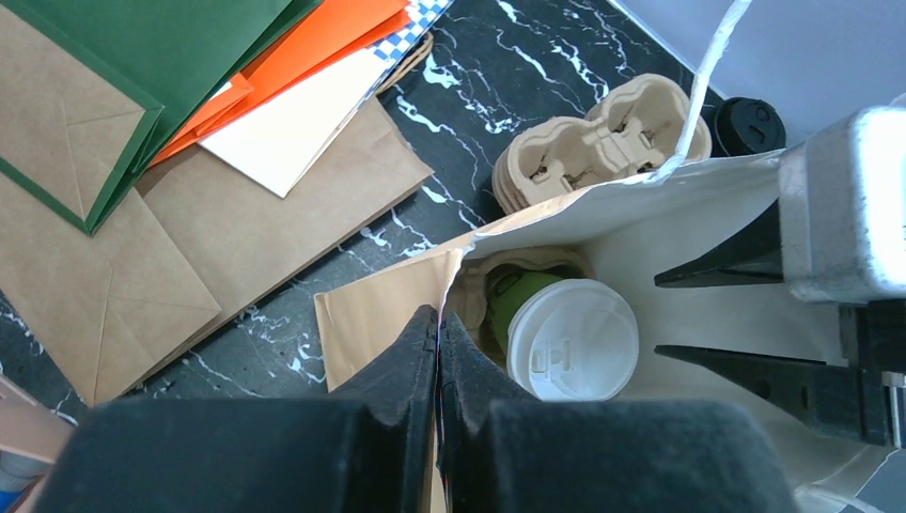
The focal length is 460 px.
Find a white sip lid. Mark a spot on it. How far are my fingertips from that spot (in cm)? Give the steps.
Where the fingertips would meet: at (437, 316), depth ~ 14.9 cm
White sip lid: at (574, 328), depth ~ 29.8 cm
Ahead = object depth - fingertip depth = 29.8 - 14.9 = 14.9 cm
Right of the fingertips ~ 8.6 cm
Down from the fingertips ~ 2.6 cm
Distance = sqrt(ahead**2 + right**2 + down**2) = sqrt(14.9**2 + 8.6**2 + 2.6**2) = 17.4 cm
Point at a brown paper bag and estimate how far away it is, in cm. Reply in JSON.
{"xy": [250, 235], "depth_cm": 35.4}
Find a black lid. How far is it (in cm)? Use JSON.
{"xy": [750, 133], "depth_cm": 48.0}
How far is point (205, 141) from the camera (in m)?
0.351
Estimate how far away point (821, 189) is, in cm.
10.4
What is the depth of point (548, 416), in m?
0.033
